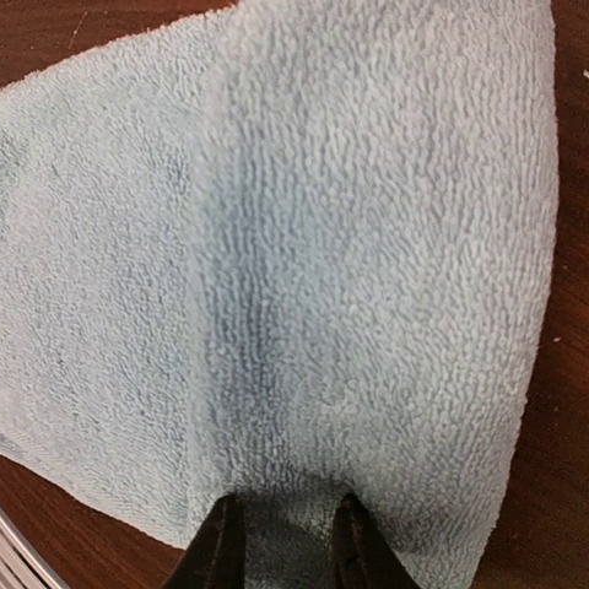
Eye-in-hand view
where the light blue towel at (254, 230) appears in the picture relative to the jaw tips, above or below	above
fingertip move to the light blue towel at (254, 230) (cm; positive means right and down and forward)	[-1, -7, 2]
